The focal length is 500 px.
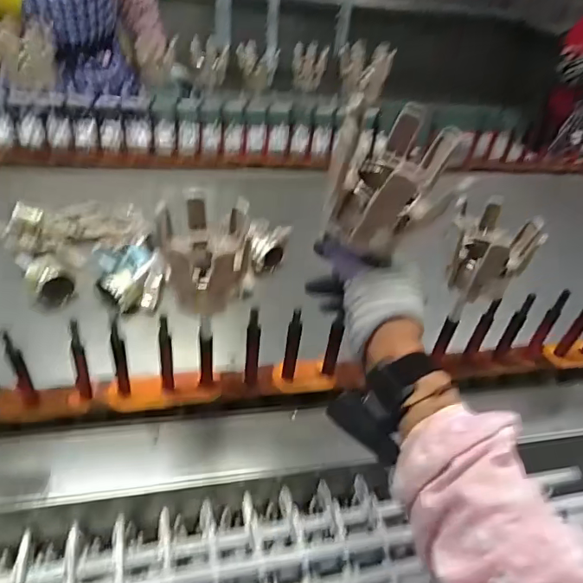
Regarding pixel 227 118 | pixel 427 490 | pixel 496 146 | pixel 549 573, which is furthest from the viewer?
pixel 496 146

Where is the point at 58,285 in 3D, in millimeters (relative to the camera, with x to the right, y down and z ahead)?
(-344, -8, 731)

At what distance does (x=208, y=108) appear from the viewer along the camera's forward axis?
1.066m

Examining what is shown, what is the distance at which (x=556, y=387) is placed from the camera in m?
0.758

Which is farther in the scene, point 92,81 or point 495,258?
point 92,81

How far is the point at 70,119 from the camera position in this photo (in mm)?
1032

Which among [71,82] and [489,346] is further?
[71,82]

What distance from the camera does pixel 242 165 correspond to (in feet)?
3.816

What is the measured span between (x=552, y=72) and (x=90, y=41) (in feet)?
5.053

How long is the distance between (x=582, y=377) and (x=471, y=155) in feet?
2.124

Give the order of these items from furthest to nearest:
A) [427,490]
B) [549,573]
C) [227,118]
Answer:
[227,118] > [427,490] > [549,573]

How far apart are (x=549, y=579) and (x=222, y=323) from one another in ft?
2.016

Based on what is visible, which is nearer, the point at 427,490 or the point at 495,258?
the point at 427,490

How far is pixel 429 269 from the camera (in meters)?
0.604

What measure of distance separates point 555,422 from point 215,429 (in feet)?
1.587

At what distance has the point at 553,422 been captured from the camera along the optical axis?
0.714 meters

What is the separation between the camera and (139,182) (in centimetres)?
110.6

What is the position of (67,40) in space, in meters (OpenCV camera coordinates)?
(-0.568, -0.636, 1.256)

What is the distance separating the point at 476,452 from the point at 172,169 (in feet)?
3.141

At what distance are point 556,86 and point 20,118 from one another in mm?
1705

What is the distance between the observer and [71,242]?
34.17 inches

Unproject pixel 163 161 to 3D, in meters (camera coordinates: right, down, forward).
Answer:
(-0.284, -0.290, 1.106)

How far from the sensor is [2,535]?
1.844 feet
